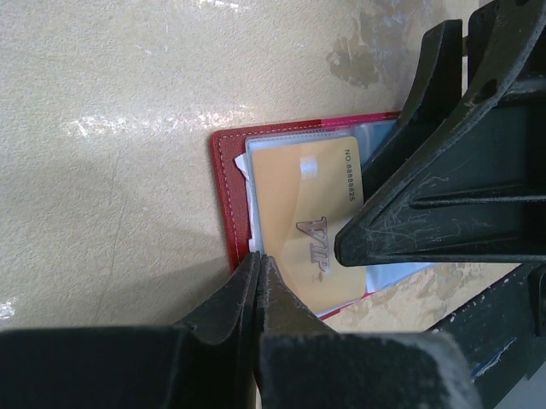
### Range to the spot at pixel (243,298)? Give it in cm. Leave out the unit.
9.3

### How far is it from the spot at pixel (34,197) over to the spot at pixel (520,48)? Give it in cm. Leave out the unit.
16.4

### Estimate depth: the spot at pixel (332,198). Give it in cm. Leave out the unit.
16.0

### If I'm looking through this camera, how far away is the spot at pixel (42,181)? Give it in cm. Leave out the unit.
10.7

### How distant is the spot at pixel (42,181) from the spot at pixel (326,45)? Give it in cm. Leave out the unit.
13.7

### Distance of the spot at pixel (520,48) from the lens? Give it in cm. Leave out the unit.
10.6

